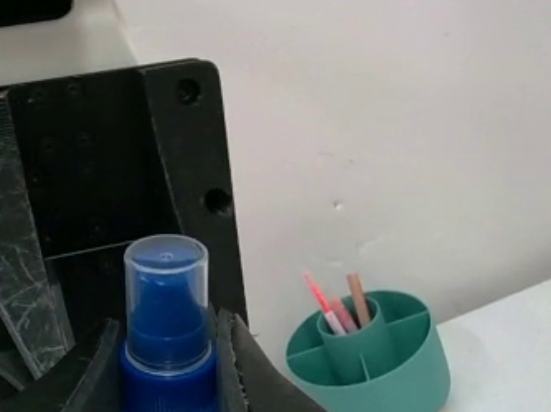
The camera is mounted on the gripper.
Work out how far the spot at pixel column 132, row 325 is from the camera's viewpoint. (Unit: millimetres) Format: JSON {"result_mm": 128}
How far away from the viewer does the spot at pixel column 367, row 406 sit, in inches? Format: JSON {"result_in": 23.1}
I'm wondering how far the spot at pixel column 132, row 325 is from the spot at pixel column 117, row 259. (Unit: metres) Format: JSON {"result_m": 0.070}
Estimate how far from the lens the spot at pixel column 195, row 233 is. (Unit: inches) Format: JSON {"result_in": 7.0}
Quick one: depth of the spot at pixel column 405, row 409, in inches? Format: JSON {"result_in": 23.6}
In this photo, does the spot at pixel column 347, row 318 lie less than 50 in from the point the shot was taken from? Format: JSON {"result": true}
